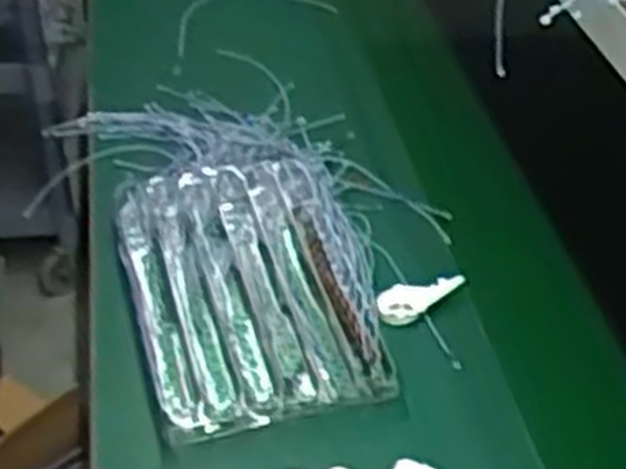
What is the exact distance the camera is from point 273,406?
37.89 inches

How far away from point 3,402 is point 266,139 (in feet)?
2.00

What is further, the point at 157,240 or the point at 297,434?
the point at 157,240

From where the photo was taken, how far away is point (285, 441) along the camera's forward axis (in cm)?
93.7

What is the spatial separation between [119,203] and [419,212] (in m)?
0.34

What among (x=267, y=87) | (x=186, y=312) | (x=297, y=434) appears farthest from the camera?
(x=267, y=87)

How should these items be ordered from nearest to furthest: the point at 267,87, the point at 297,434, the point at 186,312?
the point at 297,434, the point at 186,312, the point at 267,87

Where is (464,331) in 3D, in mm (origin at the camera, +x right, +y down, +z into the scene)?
(152, 98, 1063)

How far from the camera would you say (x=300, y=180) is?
4.034ft

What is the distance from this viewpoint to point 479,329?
106.2 centimetres

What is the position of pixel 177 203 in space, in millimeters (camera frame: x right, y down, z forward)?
(-146, -33, 1183)

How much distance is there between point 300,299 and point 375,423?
0.637ft

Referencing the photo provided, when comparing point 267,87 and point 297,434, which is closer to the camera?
point 297,434

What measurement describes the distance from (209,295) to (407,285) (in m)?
0.20

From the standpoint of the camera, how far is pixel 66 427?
138.3 cm

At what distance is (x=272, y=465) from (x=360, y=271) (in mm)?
261

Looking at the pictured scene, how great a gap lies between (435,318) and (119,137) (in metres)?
0.47

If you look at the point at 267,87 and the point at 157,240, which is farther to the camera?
the point at 267,87

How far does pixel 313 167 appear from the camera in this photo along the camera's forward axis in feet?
4.12

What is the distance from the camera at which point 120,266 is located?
1.10 m

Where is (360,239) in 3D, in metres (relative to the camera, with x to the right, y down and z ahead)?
(0.052, 0.005, 1.152)

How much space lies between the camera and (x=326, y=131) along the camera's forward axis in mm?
1374

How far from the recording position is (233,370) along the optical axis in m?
1.02
